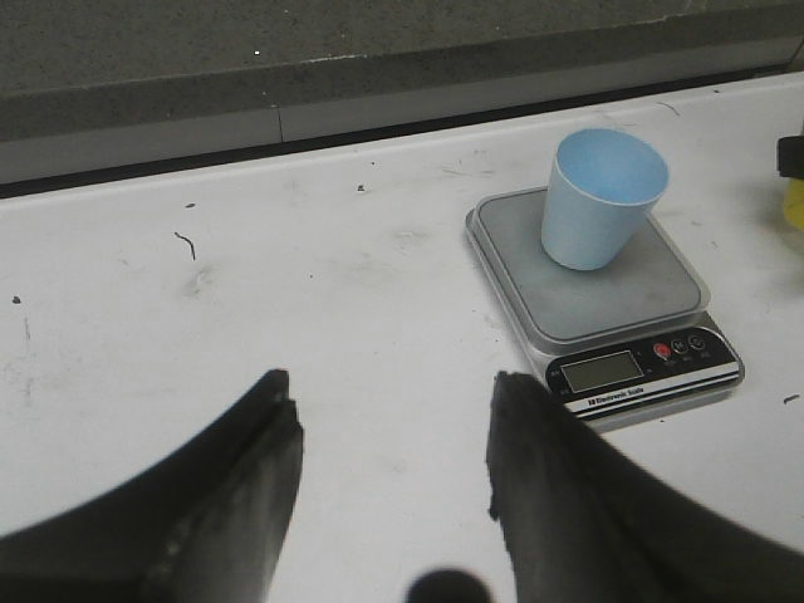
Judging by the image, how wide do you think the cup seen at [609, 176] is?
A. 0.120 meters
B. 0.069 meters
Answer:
B
